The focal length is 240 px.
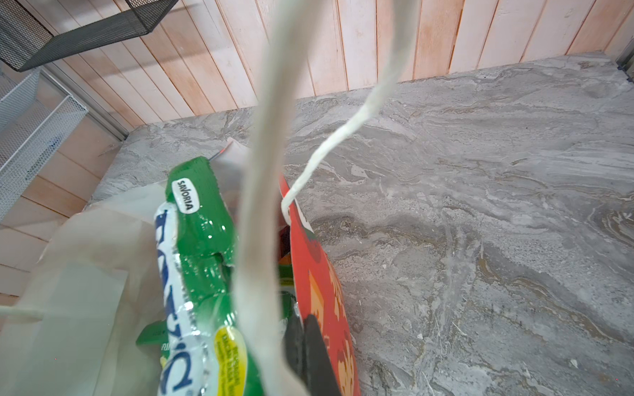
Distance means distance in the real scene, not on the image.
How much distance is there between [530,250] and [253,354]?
377mm

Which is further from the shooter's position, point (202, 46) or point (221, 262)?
point (202, 46)

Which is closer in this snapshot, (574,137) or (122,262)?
(122,262)

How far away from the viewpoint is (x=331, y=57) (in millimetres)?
494

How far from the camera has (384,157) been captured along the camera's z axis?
0.439m

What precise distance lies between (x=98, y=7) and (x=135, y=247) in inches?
21.94

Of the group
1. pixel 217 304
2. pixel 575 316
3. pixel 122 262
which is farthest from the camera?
pixel 575 316

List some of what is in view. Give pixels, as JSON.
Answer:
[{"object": "white cord handle", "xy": [265, 167]}]

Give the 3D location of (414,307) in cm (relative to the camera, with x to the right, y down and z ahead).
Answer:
(12.2, 13.1, 32.0)

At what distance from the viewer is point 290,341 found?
77mm

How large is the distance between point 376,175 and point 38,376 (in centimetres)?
41.8

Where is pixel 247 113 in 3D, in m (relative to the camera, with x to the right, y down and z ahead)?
(-0.180, -0.202, 0.597)

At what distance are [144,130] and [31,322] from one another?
690mm

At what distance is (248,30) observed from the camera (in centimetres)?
46.5

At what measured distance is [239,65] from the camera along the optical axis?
0.526 m

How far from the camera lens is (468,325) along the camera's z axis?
0.300m

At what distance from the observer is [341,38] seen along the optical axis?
0.465 m

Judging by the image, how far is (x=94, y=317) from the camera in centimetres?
16.2
